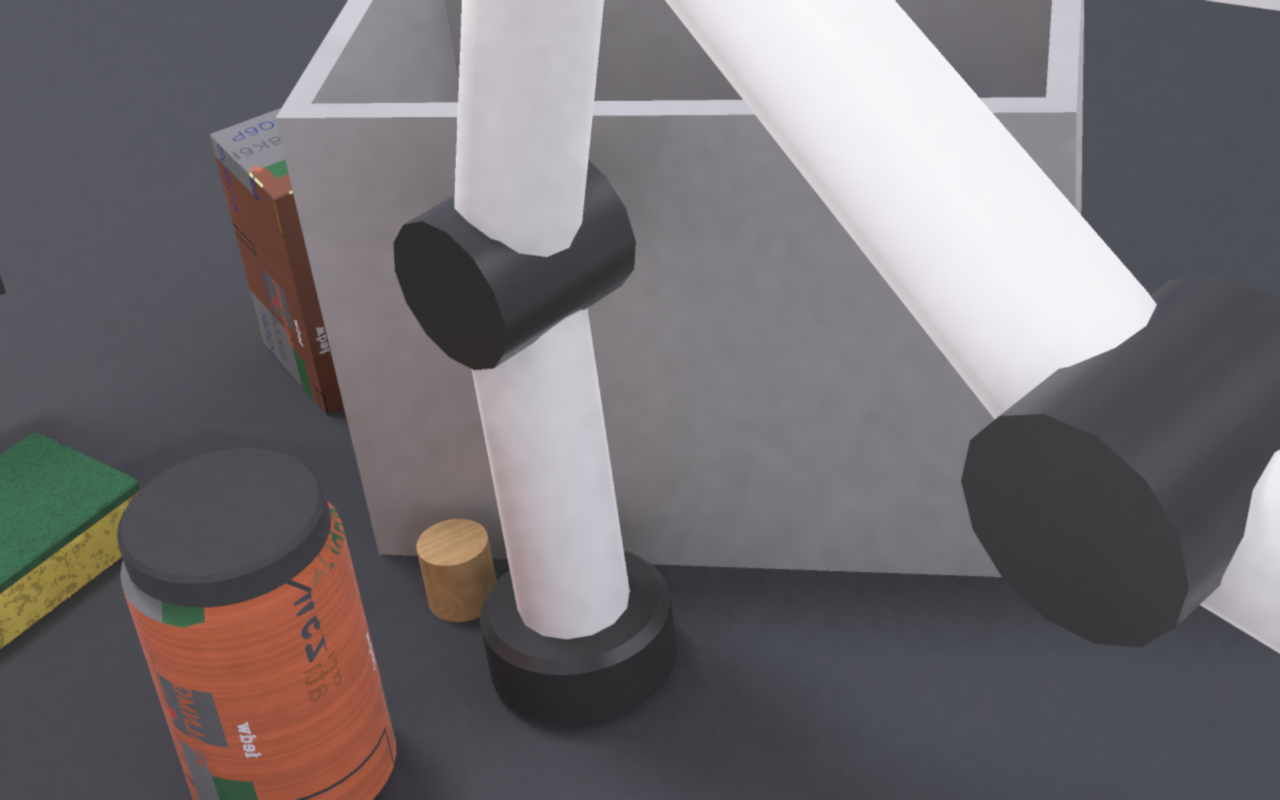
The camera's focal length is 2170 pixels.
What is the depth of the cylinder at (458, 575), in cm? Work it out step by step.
Actual size ≈ 4.3 cm
Edge pixels: (447, 520), (467, 620)
Size in the image = √((467 − 447)² + (620 − 520)²) = 102 px
Depth = focal length × actual size ÷ size in the image = 2170 × 4.3 ÷ 102 = 91.5 cm
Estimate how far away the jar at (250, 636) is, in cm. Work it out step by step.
Actual size ≈ 7.9 cm
Edge pixels: (147, 662), (362, 608)
Size in the image = √((362 − 147)² + (662 − 608)²) = 222 px
Depth = focal length × actual size ÷ size in the image = 2170 × 7.9 ÷ 222 = 77.2 cm
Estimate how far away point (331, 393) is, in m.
1.041
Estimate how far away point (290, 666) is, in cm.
77.2
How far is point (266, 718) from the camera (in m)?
0.781
